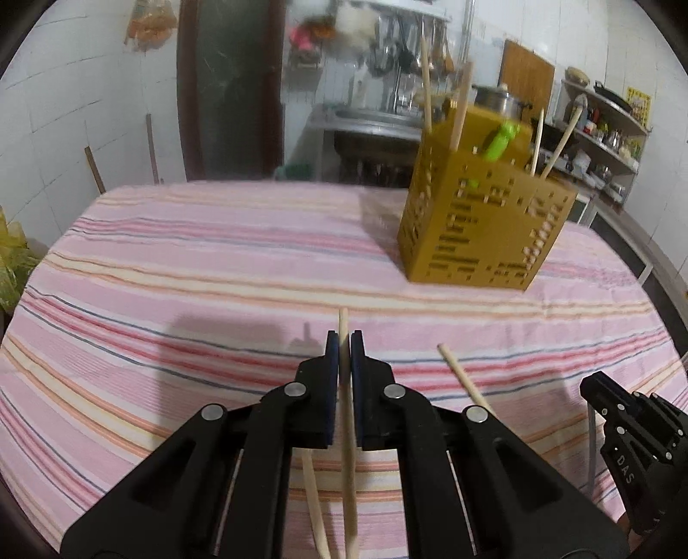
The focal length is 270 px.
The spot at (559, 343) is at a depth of 19.2cm.
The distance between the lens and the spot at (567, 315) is 22.2cm.
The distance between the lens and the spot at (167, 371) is 14.6cm.
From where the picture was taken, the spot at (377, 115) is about 102.8cm away.
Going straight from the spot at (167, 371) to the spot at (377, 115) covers 120.3cm.
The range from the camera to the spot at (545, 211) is 18.6cm.
